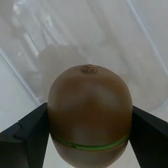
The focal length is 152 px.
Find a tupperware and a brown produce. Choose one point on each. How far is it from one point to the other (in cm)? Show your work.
Tupperware: at (149, 70), depth ≈ 14.1 cm
Brown produce: at (89, 112), depth ≈ 7.7 cm
Gap in the image plane ≈ 6.8 cm
Depth gap = 14.1 - 7.7 = 6.4 cm
Distance = √(gap in the image plane² + depth gap²) = √(6.8² + 6.4²) = 9.3 cm
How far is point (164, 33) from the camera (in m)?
0.135
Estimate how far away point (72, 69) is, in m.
0.093
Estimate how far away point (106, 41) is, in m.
0.136
